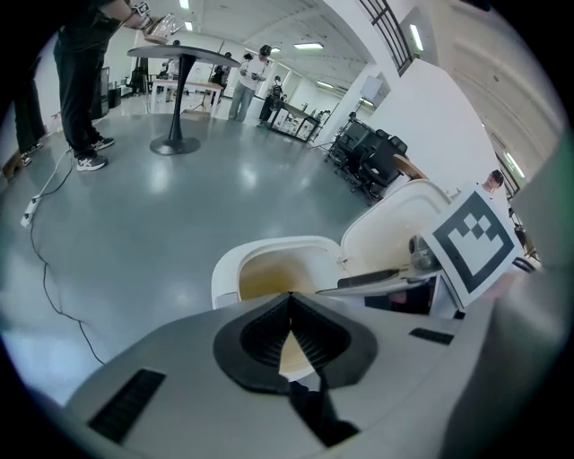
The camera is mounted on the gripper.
camera to the bin at [230, 270] distance pls
Roughly is fine.
Answer:
approximately 0.17 m
For this image, is point [324, 169] less than 3 m away from the camera? True or false?
Answer:
true
Which is farther from the spot the photo was taken from, point [336, 205] or point [298, 128]?
Answer:
point [298, 128]
